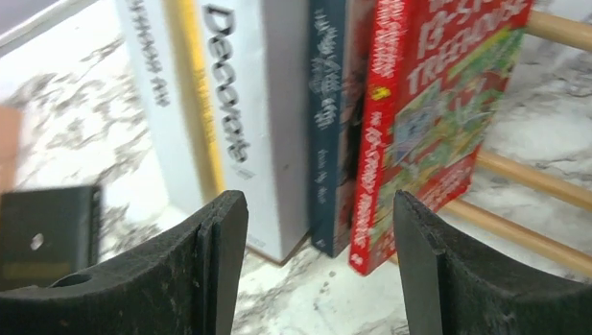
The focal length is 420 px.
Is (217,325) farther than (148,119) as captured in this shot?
No

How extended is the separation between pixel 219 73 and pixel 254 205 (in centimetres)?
8.9

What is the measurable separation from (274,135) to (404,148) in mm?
69

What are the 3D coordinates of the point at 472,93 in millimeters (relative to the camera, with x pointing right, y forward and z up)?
(110, 247, 46)

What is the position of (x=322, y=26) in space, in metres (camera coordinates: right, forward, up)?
(0.012, 0.184, 0.064)

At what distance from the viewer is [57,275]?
517mm

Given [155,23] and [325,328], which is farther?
[325,328]

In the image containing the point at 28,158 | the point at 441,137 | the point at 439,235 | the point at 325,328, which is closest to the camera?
the point at 439,235

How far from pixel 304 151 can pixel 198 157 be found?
70 millimetres

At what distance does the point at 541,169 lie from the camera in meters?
0.344

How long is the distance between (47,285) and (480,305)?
1.878 feet

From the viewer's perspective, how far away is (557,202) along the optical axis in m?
0.337

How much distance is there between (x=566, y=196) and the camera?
0.993 feet

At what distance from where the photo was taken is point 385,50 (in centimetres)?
17.3

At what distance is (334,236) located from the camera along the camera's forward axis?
0.273m

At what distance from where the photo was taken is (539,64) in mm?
353

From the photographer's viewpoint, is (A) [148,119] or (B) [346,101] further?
(A) [148,119]

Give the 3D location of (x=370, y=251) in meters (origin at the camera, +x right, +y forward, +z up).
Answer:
(0.048, 0.264, -0.053)

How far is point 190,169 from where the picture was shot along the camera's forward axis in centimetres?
27.4

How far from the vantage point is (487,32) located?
0.698ft

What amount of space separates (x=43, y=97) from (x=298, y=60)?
20.56 inches

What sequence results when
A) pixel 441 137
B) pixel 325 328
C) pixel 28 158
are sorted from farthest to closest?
pixel 28 158 > pixel 325 328 > pixel 441 137

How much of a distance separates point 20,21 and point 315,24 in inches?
24.43
